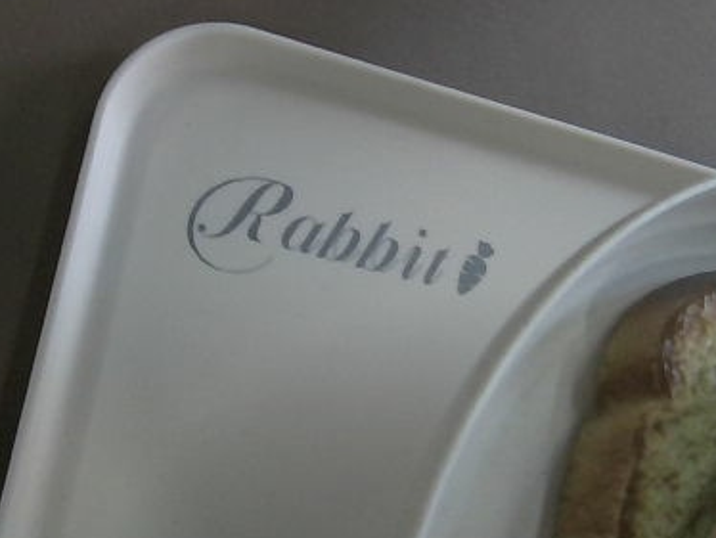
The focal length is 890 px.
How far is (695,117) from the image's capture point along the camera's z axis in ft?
1.02

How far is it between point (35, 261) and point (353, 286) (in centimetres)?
8.9

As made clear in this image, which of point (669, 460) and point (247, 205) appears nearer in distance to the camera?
point (669, 460)

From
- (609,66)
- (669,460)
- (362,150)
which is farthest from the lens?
(609,66)

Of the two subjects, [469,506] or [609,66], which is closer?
[469,506]

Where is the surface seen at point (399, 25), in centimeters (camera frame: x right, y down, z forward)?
(1.3, -7.6, 27.8)

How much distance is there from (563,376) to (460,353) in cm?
7.9

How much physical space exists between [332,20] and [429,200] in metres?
0.06

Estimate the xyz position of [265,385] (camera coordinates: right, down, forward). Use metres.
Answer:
(-0.026, 0.033, 0.249)

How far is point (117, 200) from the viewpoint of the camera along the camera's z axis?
0.24 m

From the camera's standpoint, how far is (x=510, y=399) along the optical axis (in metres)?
0.19

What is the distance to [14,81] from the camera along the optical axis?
0.24 m

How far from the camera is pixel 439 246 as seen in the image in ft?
0.89

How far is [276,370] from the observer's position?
0.823 feet

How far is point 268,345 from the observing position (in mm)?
251

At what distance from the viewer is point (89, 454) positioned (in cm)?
23.1

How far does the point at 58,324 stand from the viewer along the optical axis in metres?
0.23

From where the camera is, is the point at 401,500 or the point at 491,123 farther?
the point at 491,123

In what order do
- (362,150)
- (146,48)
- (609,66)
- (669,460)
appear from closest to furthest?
1. (669,460)
2. (146,48)
3. (362,150)
4. (609,66)

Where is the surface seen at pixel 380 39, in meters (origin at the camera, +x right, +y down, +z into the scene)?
(0.007, -0.071, 0.276)

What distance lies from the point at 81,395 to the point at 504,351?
116 mm

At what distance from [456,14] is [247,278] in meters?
0.11
